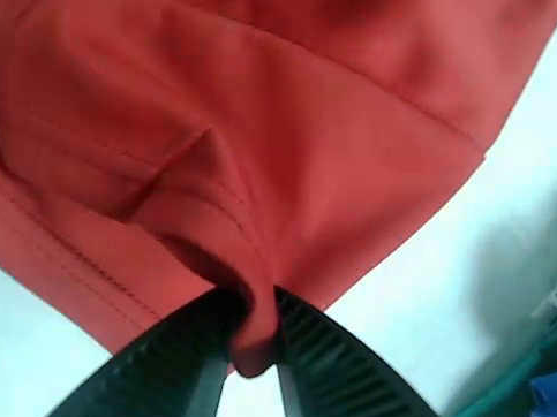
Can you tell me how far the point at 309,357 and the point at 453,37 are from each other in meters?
0.111

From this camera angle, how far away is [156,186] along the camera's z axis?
0.146 m

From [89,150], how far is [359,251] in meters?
0.085

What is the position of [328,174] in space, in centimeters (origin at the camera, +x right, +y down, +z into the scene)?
(1.5, -1.0, 15.6)

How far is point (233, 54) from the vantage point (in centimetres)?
15.0

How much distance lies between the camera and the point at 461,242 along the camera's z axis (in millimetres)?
180

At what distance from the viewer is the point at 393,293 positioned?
177 millimetres

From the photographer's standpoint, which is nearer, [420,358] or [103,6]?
[103,6]

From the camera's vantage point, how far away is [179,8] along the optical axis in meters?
0.145

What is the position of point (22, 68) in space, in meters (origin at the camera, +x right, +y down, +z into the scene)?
(-0.066, -0.036, 0.137)

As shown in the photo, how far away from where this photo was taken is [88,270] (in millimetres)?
148

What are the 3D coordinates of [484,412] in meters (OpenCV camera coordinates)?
(0.072, 0.072, 0.180)

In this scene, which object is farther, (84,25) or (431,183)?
(431,183)

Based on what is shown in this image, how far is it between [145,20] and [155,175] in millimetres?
42

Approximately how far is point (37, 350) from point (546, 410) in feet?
0.494

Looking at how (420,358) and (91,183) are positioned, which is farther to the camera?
(420,358)

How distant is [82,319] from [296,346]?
7.5 cm

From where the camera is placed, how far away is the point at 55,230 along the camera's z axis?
0.480 feet

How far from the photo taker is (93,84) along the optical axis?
14.0cm

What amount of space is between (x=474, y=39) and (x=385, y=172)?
0.050 m

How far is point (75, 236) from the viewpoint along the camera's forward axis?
0.147 m
